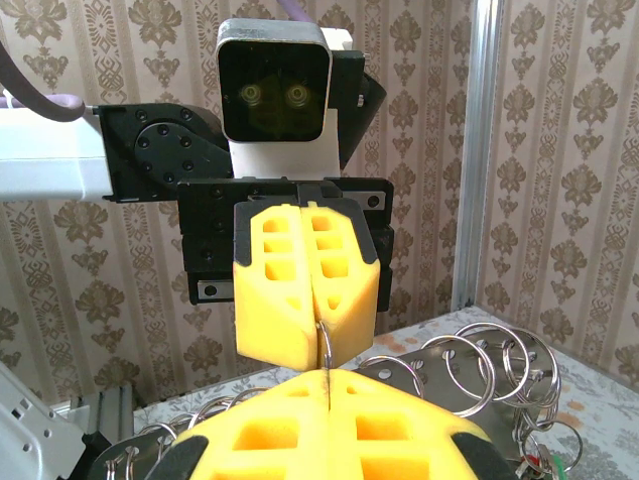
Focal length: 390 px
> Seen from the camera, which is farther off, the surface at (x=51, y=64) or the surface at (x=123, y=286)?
the surface at (x=123, y=286)
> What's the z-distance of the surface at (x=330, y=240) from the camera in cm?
14.7 centimeters
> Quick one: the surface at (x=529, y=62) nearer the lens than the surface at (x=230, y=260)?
nope
